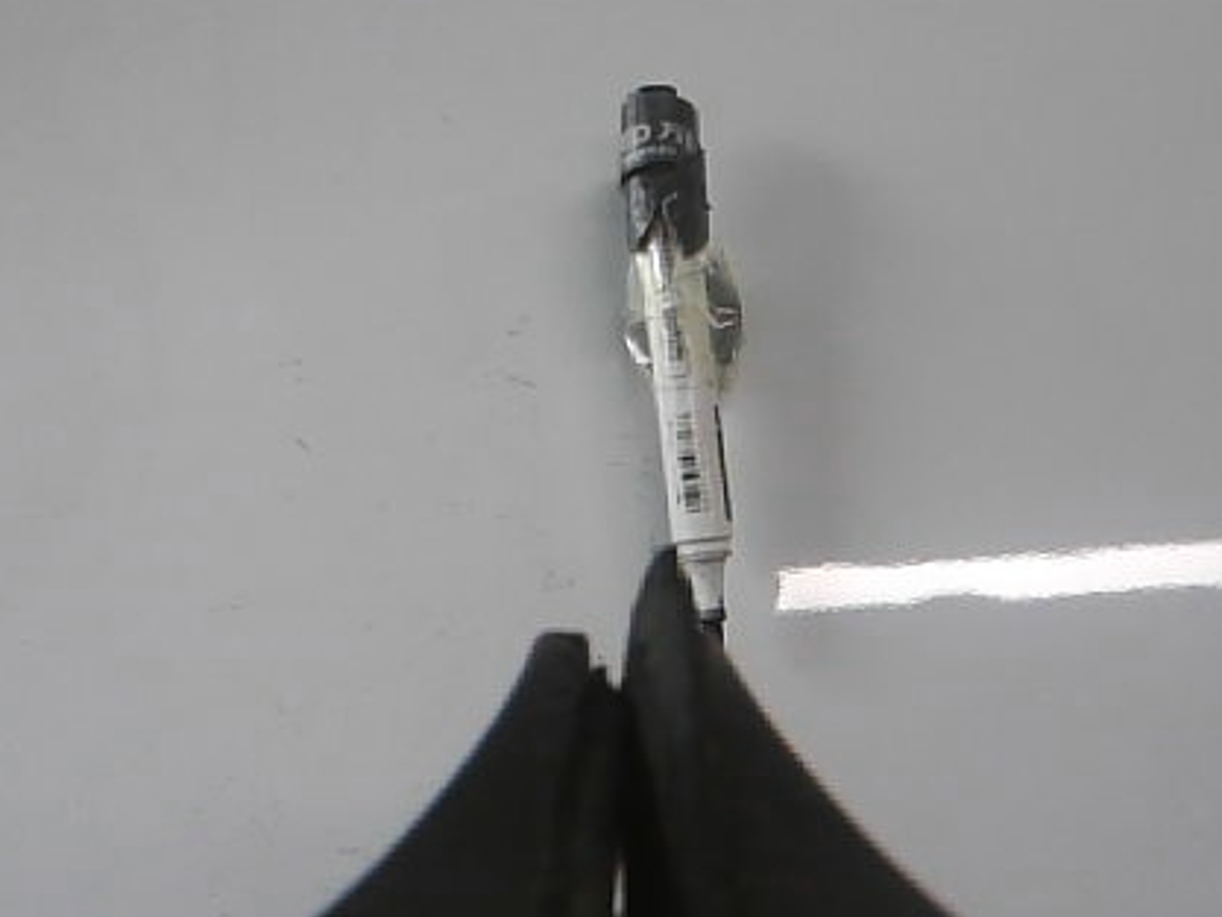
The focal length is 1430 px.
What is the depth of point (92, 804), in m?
0.348
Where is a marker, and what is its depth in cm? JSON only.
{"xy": [684, 303], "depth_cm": 34.5}
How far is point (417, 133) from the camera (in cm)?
38.1
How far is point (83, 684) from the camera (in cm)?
35.3
